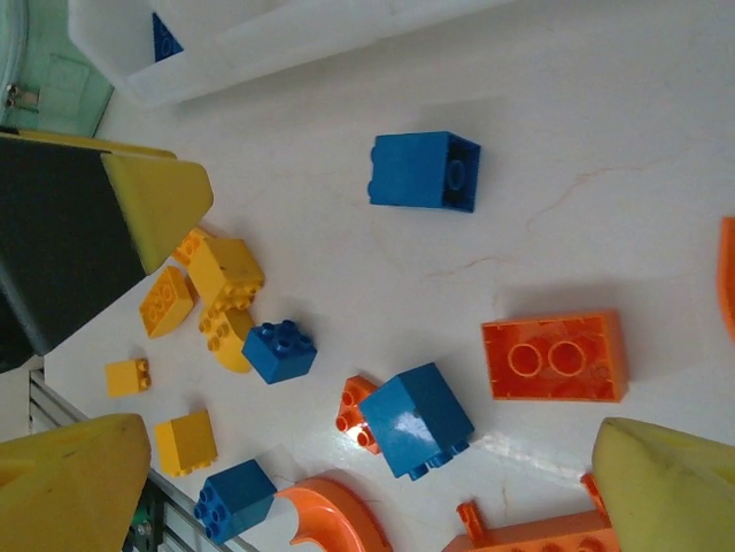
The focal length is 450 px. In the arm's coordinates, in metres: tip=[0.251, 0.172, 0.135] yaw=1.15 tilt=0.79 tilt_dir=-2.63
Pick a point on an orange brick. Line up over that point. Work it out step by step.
Orange brick: at (567, 357)
Where the gripper would land: (538, 358)
Gap right in the image: about 0.010 m
Gap up in the image: about 0.001 m
Image right, in the arm's axes = (cos(yaw), sin(yaw)) = (cos(1.15), sin(1.15)) = (0.408, 0.913)
Image up, in the arm's axes = (-sin(yaw), cos(yaw)) = (-0.913, 0.408)
Move = gap right * image right + gap up * image up = 0.010 * (0.408, 0.913) + 0.001 * (-0.913, 0.408) = (0.003, 0.010) m
New position = tip + move = (0.251, 0.172) + (0.003, 0.010) = (0.254, 0.182) m
Length of the move = sqrt(0.003^2 + 0.010^2) = 0.010 m
Lined up before the move (within 0.02 m)? 0.010 < 0.02, so yes
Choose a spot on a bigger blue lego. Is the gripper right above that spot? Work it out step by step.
Bigger blue lego: at (417, 420)
Where the gripper would land: (538, 358)
Gap right in the image: about -0.049 m
Gap up in the image: about -0.033 m
Image right, in the arm's axes = (cos(yaw), sin(yaw)) = (cos(1.15), sin(1.15)) = (0.408, 0.913)
Image up, in the arm's axes = (-sin(yaw), cos(yaw)) = (-0.913, 0.408)
Move = gap right * image right + gap up * image up = -0.049 * (0.408, 0.913) + (-0.033) * (-0.913, 0.408) = (0.010, -0.058) m
New position = tip + move = (0.251, 0.172) + (0.010, -0.058) = (0.261, 0.114) m
Length of the move = sqrt(0.010^2 + (-0.058)^2) = 0.059 m
Lined up (within 0.02 m)? 0.059 >= 0.02, so no
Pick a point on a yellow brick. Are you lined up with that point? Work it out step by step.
Yellow brick: at (187, 449)
Where the gripper would land: (538, 358)
Gap right in the image: about -0.262 m
Gap up in the image: about -0.106 m
Image right, in the arm's axes = (cos(yaw), sin(yaw)) = (cos(1.15), sin(1.15)) = (0.408, 0.913)
Image up, in the arm's axes = (-sin(yaw), cos(yaw)) = (-0.913, 0.408)
Move = gap right * image right + gap up * image up = -0.262 * (0.408, 0.913) + (-0.106) * (-0.913, 0.408) = (-0.010, -0.282) m
New position = tip + move = (0.251, 0.172) + (-0.010, -0.282) = (0.241, -0.110) m
Length of the move = sqrt((-0.010)^2 + (-0.282)^2) = 0.282 m
Lined up (within 0.02 m)? 0.282 >= 0.02, so no
